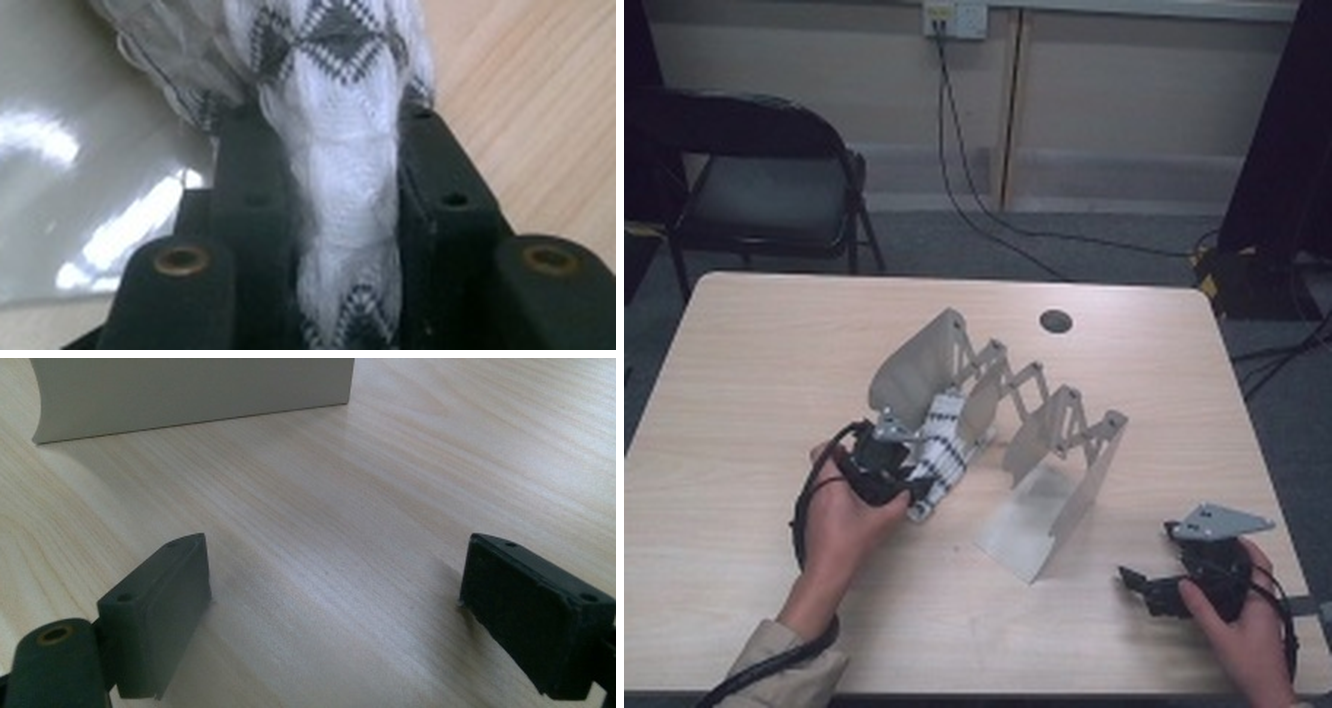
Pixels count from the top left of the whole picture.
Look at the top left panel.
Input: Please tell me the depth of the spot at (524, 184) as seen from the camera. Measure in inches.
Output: Maybe 5.3 in.
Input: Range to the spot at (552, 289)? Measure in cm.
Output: It's 6.9 cm away.
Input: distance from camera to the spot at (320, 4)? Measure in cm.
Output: 8.0 cm or so.
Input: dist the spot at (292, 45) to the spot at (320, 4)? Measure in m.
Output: Around 0.006 m, point to point.
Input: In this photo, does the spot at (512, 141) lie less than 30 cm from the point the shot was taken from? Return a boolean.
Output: True
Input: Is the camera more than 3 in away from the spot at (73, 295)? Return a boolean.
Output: True
